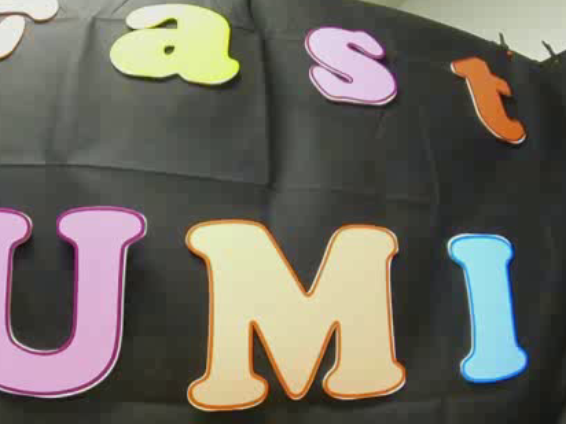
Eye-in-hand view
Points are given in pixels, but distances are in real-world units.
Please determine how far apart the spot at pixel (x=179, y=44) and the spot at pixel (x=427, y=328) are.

685 mm.

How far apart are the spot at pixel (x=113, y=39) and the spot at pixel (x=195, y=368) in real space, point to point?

658 mm.

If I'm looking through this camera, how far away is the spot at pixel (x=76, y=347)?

500 mm.

